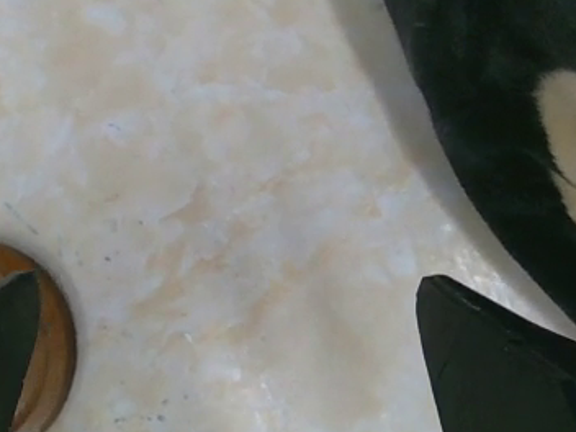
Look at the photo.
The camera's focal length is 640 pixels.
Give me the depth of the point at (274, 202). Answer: 0.301 meters.
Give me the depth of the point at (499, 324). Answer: 0.109 meters.
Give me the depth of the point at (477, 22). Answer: 0.198 meters.
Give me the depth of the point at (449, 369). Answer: 0.130 meters.
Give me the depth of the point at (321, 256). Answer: 0.297 meters.
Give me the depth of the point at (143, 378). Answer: 0.300 meters.
